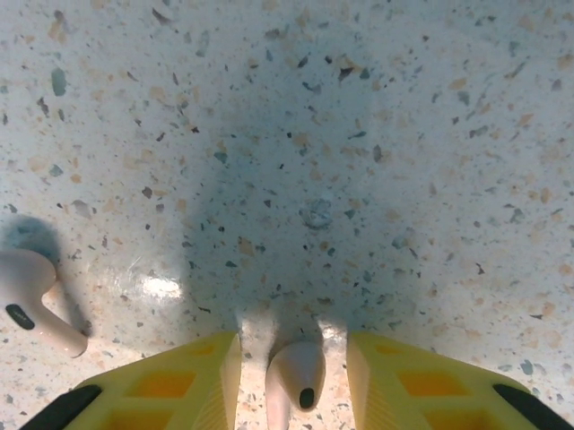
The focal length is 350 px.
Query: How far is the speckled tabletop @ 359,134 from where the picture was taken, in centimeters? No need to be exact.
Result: 8 cm
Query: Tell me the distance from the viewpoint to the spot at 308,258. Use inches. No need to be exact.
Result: 3 in
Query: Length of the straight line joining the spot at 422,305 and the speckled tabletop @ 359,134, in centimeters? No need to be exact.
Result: 5 cm
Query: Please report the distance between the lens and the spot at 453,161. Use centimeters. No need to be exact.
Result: 8 cm
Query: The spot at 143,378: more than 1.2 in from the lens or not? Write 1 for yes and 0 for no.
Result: 1
